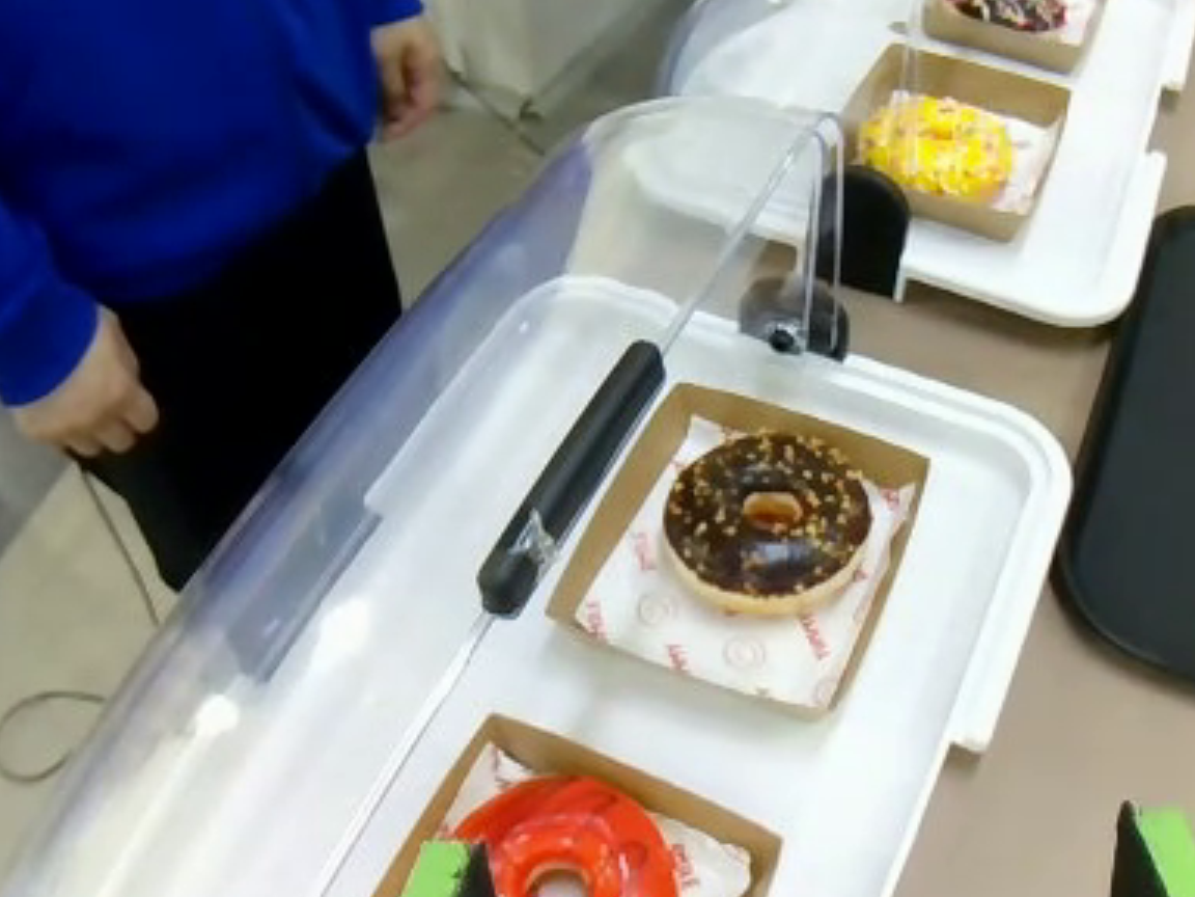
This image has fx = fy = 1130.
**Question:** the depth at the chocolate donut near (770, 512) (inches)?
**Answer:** 20 in

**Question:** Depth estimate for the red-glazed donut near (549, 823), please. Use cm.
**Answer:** 41 cm

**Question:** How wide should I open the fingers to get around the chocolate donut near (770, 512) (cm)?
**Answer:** 9 cm

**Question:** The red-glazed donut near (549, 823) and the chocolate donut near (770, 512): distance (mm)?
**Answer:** 175 mm

